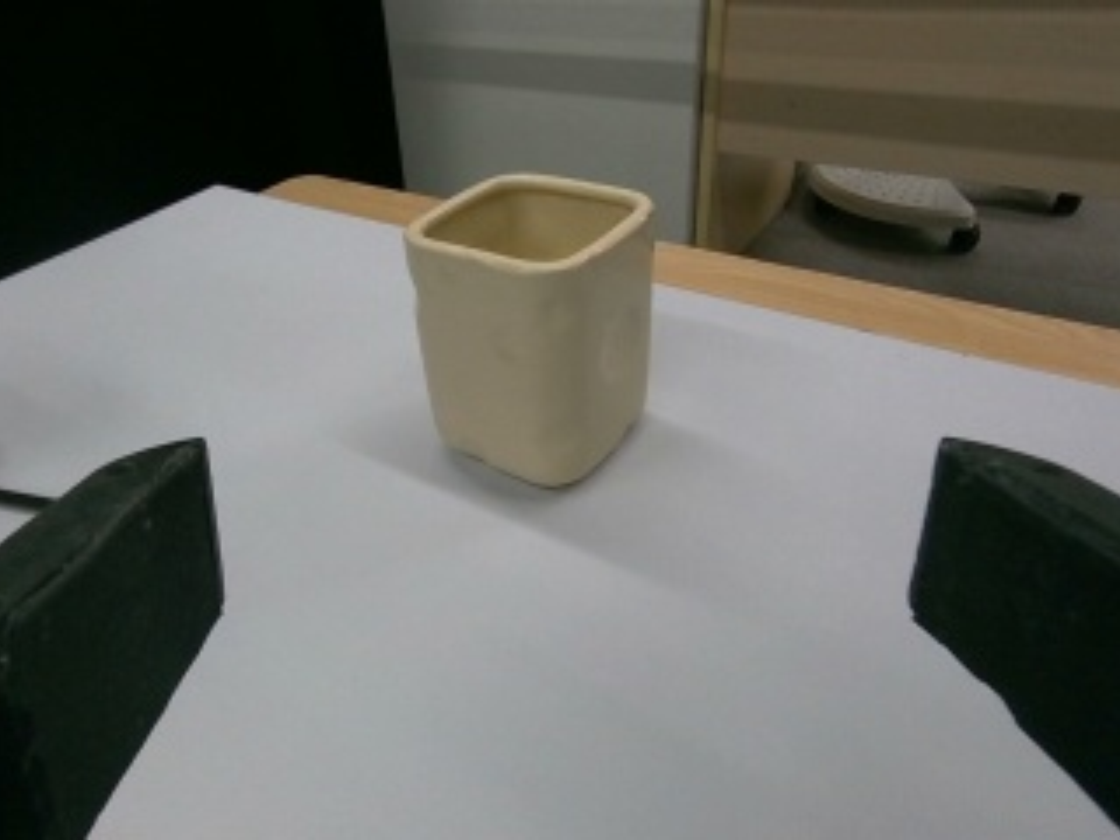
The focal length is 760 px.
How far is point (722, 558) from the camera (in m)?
0.288
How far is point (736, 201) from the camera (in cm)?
167.1
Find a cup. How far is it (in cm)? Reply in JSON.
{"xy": [533, 334], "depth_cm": 27.3}
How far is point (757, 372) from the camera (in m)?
0.383
